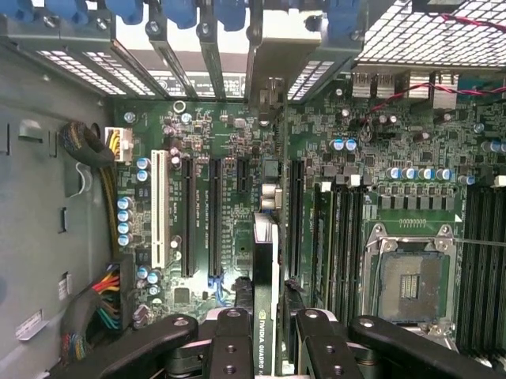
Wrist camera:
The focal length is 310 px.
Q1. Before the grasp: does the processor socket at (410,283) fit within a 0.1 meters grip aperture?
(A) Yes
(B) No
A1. A

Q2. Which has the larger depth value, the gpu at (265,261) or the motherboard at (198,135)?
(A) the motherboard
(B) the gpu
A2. A

